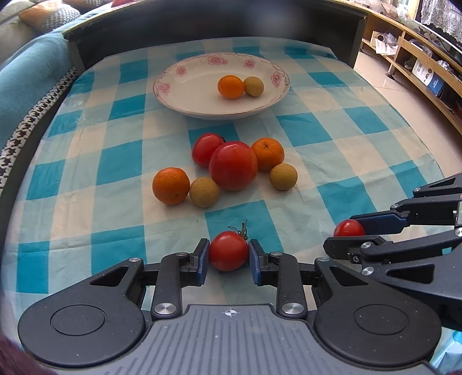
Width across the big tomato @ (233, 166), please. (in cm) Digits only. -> 4.1
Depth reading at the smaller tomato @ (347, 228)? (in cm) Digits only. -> 14.8
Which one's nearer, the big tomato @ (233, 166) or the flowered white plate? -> big tomato
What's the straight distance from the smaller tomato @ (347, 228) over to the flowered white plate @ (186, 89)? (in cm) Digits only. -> 26.9
